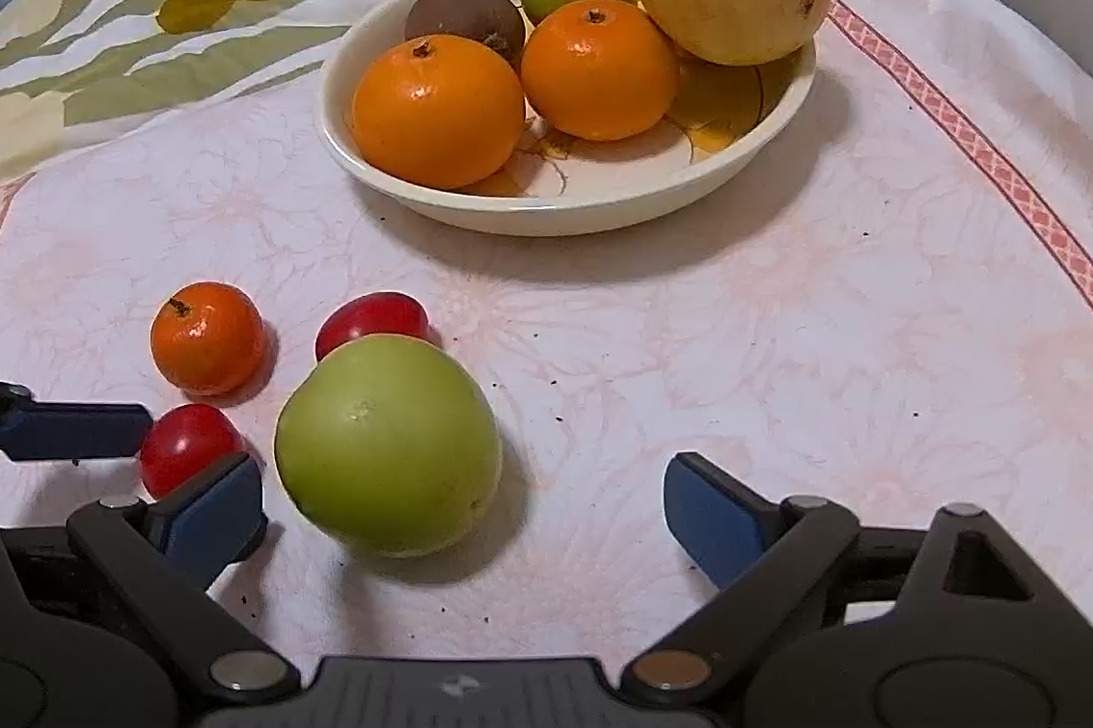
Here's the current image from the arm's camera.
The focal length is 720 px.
> In the actual world, the green apple at <385, 440> is how far from the small orange fruit at <599, 69>?
[A] 31 mm
[B] 327 mm
[C] 68 mm
[D] 149 mm
D
> What's the camera depth reading for the small orange fruit at <599, 69>?
[A] 235 mm
[B] 403 mm
A
> How wide must the gripper open to fit around the green apple at <385, 440>?
[A] 52 mm
[B] 83 mm
A
> Please report the distance between the lens and the green apple at <385, 440>.
[A] 88 mm
[B] 157 mm
B
